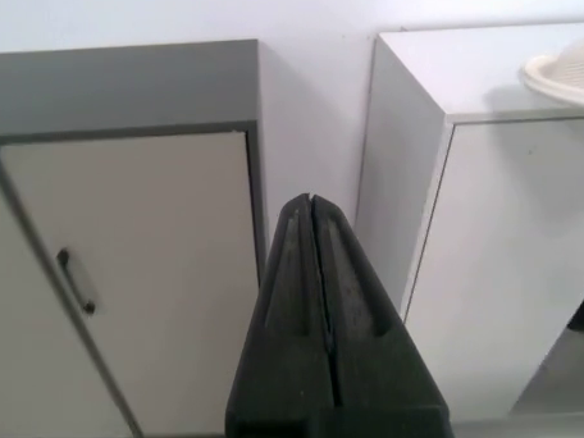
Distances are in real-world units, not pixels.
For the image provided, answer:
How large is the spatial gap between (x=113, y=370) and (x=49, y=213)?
0.967ft

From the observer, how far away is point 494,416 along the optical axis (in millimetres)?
797

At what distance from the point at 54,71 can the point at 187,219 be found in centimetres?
26.7

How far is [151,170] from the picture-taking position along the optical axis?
0.407 metres

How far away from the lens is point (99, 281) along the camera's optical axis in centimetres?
49.7

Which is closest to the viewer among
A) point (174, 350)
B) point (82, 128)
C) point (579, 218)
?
point (82, 128)

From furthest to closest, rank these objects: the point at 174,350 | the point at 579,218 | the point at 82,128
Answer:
1. the point at 174,350
2. the point at 579,218
3. the point at 82,128

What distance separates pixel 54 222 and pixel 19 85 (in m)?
0.172

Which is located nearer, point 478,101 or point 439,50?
point 478,101

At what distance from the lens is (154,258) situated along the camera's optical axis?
1.564 feet

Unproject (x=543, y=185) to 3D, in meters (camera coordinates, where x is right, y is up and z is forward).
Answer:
(0.261, 0.035, 0.452)

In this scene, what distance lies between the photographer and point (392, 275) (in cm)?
59.2

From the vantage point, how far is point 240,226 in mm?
454

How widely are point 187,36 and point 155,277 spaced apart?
1.099 ft

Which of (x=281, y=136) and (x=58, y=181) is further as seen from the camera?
(x=281, y=136)

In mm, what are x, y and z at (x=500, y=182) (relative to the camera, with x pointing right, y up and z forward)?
(214, 37, 447)

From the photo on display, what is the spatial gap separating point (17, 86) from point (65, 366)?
39.1 cm

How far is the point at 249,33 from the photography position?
594 millimetres

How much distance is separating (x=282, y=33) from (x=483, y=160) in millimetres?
333

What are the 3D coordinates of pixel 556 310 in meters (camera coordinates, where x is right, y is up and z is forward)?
(0.364, -0.127, 0.596)

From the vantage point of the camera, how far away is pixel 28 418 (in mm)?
693

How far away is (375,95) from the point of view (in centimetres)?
62.1

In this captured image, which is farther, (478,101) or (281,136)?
(281,136)
